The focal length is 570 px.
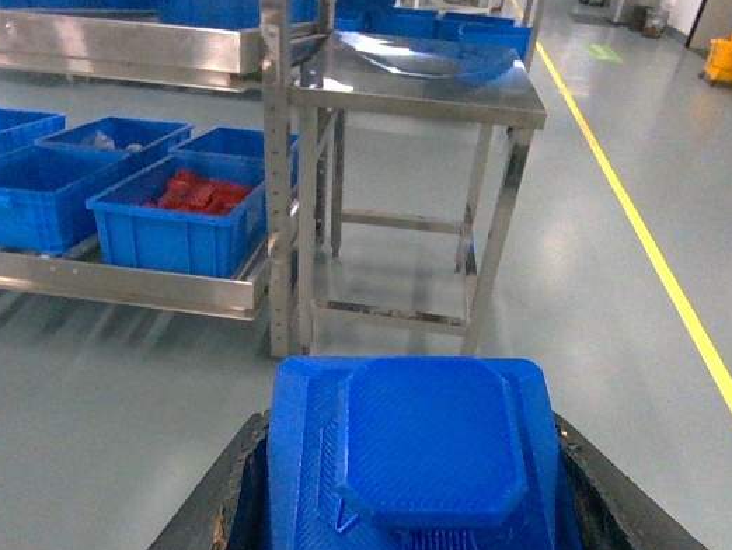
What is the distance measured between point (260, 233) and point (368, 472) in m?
1.49

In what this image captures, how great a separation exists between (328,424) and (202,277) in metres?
1.31

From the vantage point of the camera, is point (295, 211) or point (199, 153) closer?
point (295, 211)

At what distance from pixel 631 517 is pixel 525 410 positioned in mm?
20

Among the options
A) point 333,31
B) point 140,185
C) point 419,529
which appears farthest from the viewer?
point 333,31

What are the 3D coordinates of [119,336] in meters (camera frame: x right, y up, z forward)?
(-0.748, -0.186, 1.693)

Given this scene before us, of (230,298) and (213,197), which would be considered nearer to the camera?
(230,298)

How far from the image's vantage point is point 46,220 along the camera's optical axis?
1.38m

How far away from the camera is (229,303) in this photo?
136.5 centimetres

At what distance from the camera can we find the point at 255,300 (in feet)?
4.53

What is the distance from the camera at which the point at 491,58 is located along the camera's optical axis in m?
1.60

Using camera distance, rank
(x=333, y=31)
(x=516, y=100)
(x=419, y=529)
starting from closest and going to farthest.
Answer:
1. (x=419, y=529)
2. (x=516, y=100)
3. (x=333, y=31)

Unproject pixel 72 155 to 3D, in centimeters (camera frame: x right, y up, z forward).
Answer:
(-89.7, 36.6, 172.9)

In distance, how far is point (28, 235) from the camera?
1400 mm

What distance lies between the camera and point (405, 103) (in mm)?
1227

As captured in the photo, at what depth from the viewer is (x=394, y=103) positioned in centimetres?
122.8

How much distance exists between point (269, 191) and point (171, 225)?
0.24 meters

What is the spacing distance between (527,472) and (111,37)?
117.9cm

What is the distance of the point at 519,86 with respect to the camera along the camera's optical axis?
137.0cm

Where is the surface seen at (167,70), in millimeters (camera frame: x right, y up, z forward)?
(-369, 378, 1065)

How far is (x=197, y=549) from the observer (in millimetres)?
62

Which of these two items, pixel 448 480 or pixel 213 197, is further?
pixel 213 197
